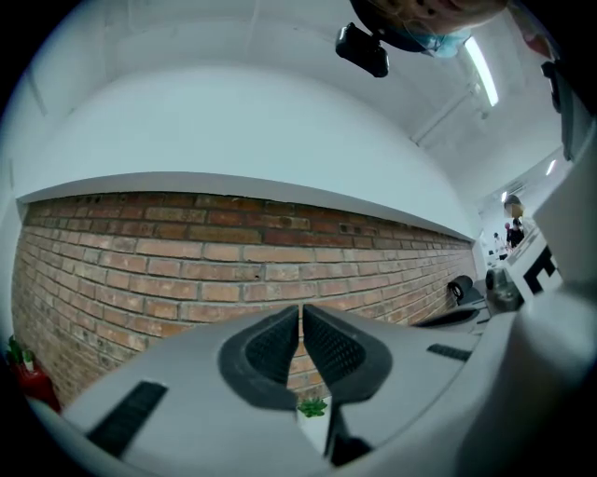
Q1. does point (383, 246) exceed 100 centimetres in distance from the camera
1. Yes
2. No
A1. 2

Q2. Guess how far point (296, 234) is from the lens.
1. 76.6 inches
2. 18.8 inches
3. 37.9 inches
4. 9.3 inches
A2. 2

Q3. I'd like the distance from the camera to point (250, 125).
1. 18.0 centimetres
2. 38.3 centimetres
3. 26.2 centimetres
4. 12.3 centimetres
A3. 2

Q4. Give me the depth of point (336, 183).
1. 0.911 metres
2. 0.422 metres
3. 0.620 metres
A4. 2

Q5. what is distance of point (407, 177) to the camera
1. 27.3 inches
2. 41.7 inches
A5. 1

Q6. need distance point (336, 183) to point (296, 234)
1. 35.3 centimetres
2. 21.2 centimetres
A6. 2

